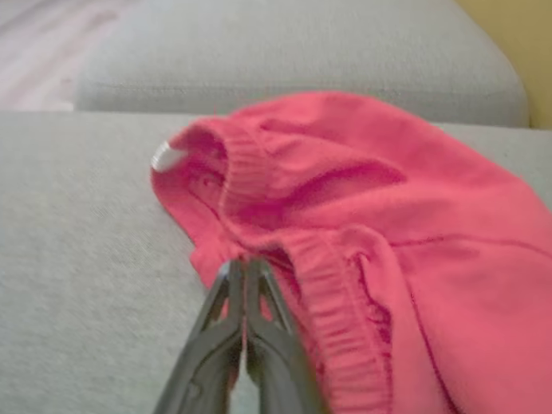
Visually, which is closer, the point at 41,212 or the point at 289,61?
the point at 41,212

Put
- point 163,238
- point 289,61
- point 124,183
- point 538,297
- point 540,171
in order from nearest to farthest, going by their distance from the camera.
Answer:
point 538,297, point 163,238, point 124,183, point 540,171, point 289,61

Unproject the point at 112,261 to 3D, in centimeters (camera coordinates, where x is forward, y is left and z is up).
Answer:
(17.8, 7.7, -2.5)

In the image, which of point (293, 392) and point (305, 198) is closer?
point (293, 392)

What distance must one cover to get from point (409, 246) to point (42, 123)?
0.962ft

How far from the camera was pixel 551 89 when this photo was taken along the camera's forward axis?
49.0 centimetres

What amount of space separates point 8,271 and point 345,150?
16.1cm

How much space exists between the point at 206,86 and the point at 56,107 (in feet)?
2.935

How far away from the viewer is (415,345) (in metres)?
0.102

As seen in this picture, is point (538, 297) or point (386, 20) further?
point (386, 20)

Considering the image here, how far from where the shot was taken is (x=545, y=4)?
51.8 centimetres

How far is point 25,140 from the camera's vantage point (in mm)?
271

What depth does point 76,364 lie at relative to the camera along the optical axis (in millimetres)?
138

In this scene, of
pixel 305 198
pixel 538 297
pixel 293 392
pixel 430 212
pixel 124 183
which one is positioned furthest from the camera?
pixel 124 183

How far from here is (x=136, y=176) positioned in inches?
9.16

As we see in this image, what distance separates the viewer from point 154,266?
17.6 cm

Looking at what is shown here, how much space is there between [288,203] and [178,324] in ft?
0.216

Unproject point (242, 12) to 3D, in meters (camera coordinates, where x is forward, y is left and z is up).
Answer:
(0.547, 0.046, 0.260)

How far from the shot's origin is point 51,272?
6.75 inches

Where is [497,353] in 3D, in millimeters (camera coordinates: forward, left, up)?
(94, -52, -35)

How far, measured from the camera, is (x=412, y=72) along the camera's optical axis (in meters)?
0.471

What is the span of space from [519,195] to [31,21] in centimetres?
216.8

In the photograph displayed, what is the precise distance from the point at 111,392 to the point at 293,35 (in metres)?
0.467
